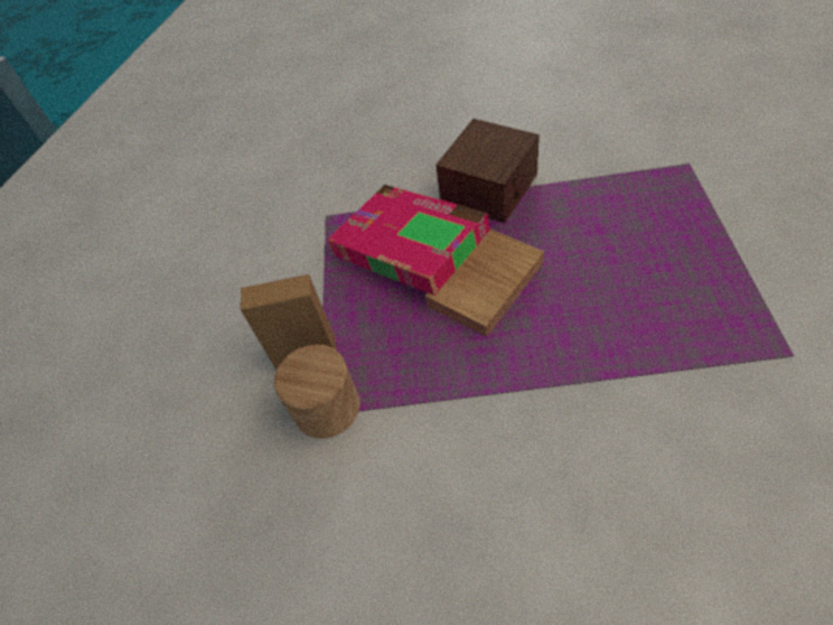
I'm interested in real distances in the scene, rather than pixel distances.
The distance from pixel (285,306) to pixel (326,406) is 2.9 in.
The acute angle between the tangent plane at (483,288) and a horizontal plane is 0°.
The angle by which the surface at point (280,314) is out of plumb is 0°.
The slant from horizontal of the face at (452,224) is 8°.
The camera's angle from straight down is 37°.
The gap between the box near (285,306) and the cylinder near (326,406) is 0.6 in.
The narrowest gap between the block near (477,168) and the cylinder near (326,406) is 7.6 in.
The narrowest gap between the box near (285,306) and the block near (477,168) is 6.5 in.
